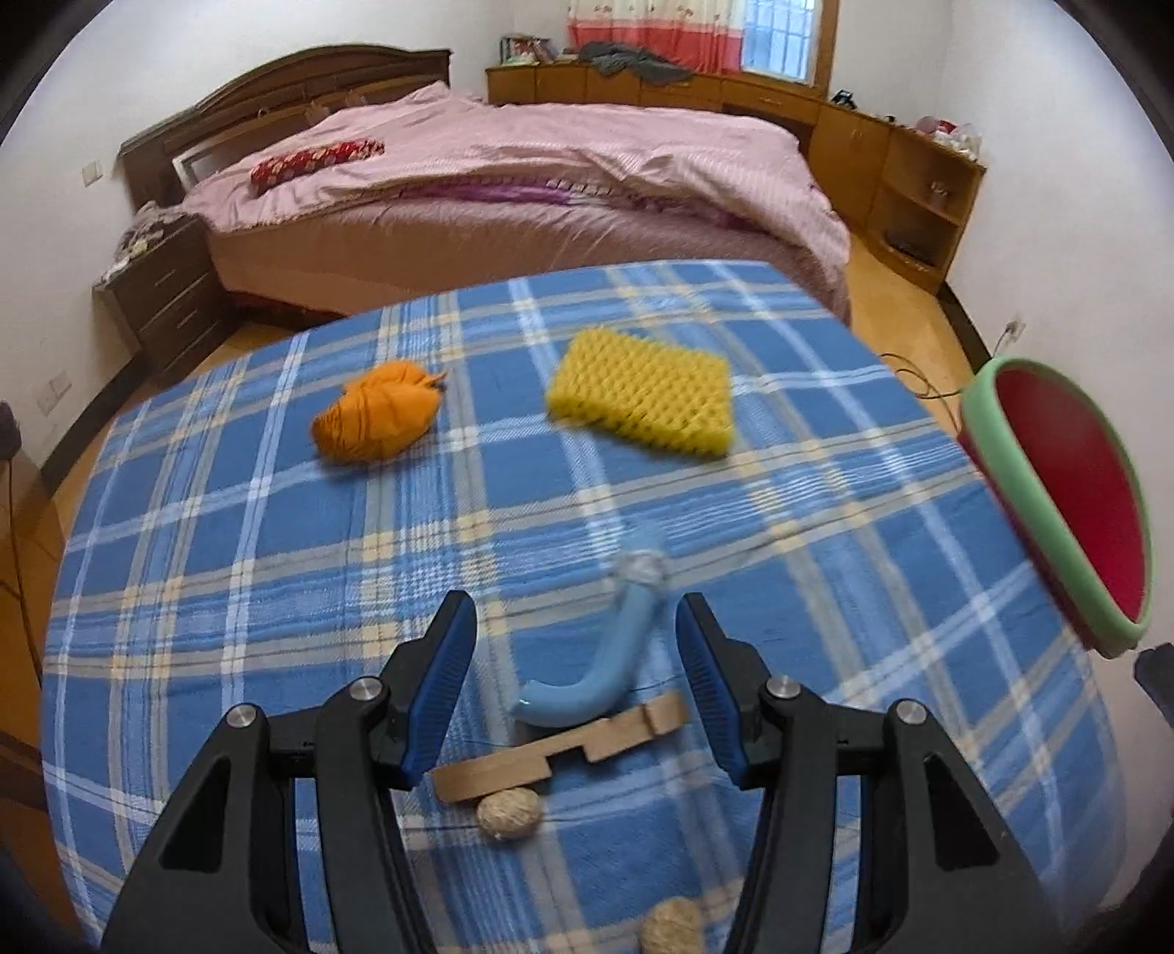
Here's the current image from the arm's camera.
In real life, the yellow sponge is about 8.0 centimetres long.
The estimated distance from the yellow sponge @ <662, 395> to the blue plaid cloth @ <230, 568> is 20.3 centimetres.
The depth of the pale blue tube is 11.1 centimetres.
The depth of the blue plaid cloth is 14.7 centimetres.
